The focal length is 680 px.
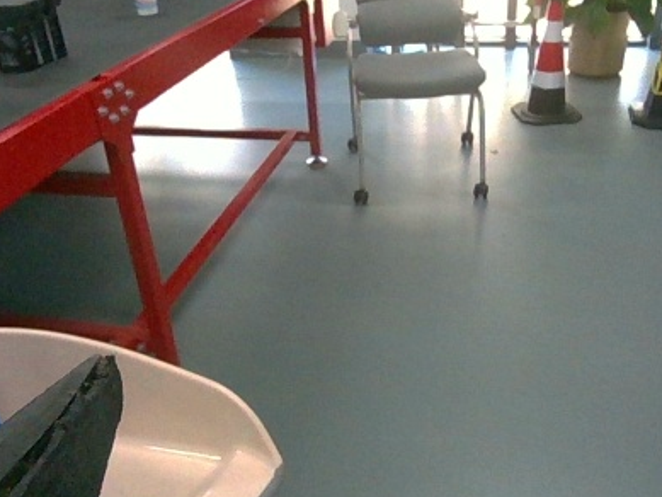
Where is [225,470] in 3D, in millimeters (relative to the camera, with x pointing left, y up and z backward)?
(41, -87, -269)

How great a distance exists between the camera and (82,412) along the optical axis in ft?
0.283

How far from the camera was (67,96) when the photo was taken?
4.034 ft

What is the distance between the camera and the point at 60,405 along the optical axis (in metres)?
0.086

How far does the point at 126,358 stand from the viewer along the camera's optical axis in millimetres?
288

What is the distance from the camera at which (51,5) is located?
1433 mm

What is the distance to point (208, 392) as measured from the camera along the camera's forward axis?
0.929ft

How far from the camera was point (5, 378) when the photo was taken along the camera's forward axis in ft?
0.970

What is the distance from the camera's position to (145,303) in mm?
1618

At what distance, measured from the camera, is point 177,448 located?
0.286 meters
